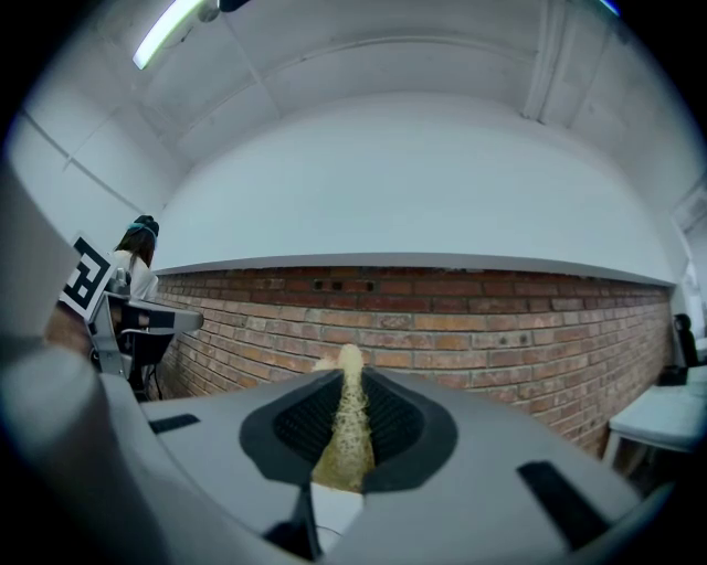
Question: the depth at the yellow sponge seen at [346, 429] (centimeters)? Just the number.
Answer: 8.7

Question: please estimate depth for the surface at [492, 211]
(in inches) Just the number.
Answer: 16.4

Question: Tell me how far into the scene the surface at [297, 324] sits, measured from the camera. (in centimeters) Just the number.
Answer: 57.5

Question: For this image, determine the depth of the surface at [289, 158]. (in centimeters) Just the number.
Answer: 73.2

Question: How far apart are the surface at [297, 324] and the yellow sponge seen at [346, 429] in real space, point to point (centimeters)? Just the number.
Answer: 53.1

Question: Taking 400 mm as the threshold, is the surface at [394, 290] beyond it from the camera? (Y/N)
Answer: Y

